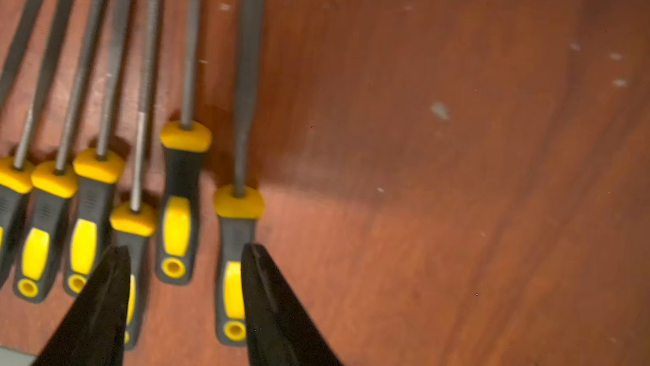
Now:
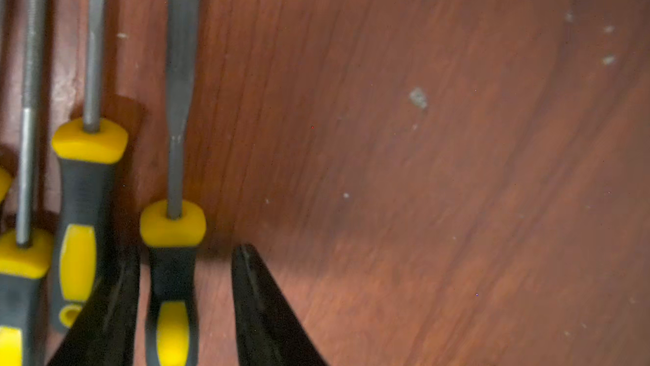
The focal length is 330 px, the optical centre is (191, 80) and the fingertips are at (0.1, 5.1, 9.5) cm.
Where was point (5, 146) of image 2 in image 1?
[122, 138]
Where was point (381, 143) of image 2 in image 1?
[409, 146]
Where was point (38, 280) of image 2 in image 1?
[147, 237]
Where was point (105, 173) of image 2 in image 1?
[197, 159]
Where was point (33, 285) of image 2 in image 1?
[143, 240]
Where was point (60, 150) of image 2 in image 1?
[164, 141]
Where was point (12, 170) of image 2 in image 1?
[125, 156]
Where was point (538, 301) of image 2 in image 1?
[577, 303]
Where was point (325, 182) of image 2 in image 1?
[363, 176]
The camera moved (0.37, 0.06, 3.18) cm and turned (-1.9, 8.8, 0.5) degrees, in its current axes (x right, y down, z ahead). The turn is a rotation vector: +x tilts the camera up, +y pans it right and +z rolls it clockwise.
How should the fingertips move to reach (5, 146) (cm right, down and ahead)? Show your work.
Same point in image 1: (122, 138)
Lens distortion: small
With the camera's turn undone = (122, 138) rotated by (1.9, -8.8, -0.5) degrees = (68, 130)
Shift in x = 68 − 5 = 63 px
Pixels from centre = 68 − 191 = -123 px
Depth = (focal length × move right − pixels from centre × move ahead) ÷ shift = (330 × 0.37 − (-123) × 3.18) ÷ 63 = (122.1 − (-391.14)) ÷ 63 = 513.24 ÷ 63 = 8.1 cm
Right of the camera = (x − centre x) × depth ÷ focal length = (5 − 191) × 8.1 ÷ 330 = -4.6 cm
Down from the camera = (y − centre y) × depth ÷ focal length = (146 − 80) × 8.1 ÷ 330 = 1.6 cm
Offset = (right, down, depth) − fingertips = (-4.6, 1.6, 8.1) − (0.1, 5.1, 9.5) = (-4.7, -3.5, -1.4) cm
Between the fingers? no
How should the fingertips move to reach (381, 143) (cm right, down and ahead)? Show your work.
Same point in image 1: (409, 146)
Lens distortion: small
With the camera's turn undone = (409, 146) rotated by (1.9, -8.8, -0.5) degrees = (342, 128)
Shift in x = 342 − 381 = -39 px
Pixels from centre = 342 − 191 = 151 px
Depth = (focal length × move right − pixels from centre × move ahead) ÷ shift = (330 × 0.37 − 151 × 3.18) ÷ (-39) = (122.1 − 480.18) ÷ (-39) = -358.08 ÷ (-39) = 9.2 cm
Right of the camera ≈ 5.3 cm
Down from the camera ≈ 1.6 cm
Offset = (right, down, depth) − fingertips = (5.3, 1.6, 9.2) − (0.1, 5.1, 9.5) = (5.2, -3.5, -0.3) cm
Between the fingers? no
